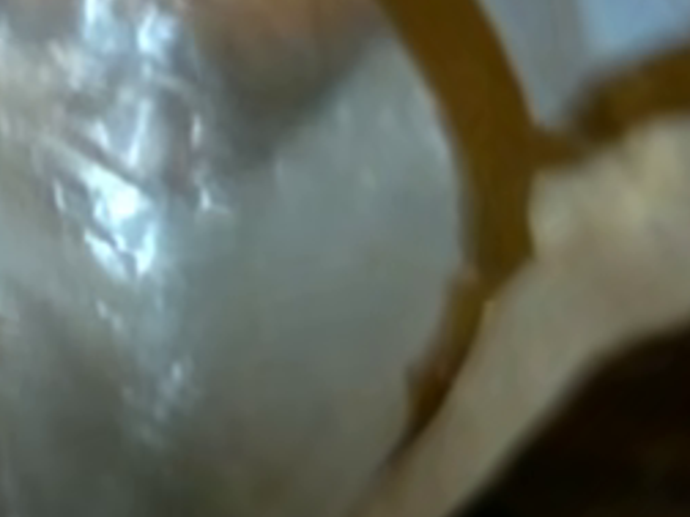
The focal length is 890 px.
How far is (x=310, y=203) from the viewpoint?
8.5 cm

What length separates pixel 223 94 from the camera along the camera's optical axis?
8.5 cm

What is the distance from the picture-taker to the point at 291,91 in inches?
3.24

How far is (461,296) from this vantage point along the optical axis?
0.084 metres

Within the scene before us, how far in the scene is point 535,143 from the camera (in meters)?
0.077

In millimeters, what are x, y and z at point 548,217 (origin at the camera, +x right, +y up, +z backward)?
(17, 4, -79)

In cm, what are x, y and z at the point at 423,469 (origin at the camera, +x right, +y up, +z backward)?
(0.7, -2.1, -9.3)

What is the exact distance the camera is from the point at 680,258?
3.10 inches

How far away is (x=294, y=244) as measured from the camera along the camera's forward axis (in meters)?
0.087

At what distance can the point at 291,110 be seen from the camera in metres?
0.083

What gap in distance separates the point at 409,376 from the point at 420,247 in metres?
0.013

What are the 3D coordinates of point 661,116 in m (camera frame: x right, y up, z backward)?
(0.024, 0.011, -0.073)

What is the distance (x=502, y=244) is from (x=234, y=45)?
0.030 meters

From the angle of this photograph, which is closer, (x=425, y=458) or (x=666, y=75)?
(x=666, y=75)

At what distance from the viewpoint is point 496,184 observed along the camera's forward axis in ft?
0.259

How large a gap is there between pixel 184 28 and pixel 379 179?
0.078 feet
